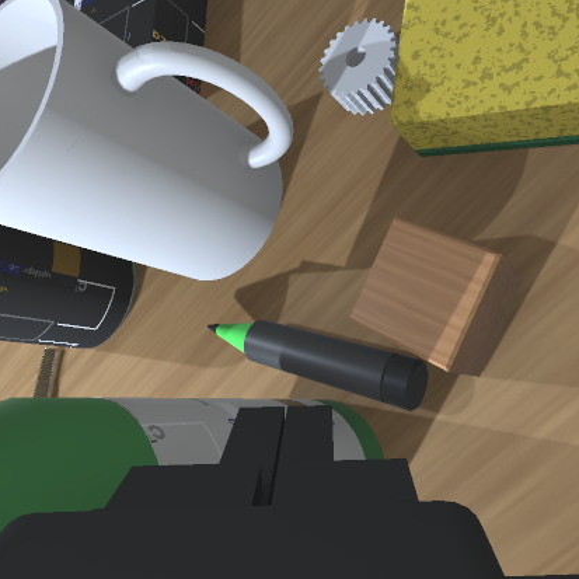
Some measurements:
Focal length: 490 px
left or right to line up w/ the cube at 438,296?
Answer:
right
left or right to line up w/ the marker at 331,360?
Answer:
right
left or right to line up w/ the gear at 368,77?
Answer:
right
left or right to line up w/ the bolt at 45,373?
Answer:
left
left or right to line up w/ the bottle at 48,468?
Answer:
left
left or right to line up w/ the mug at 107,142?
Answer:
left
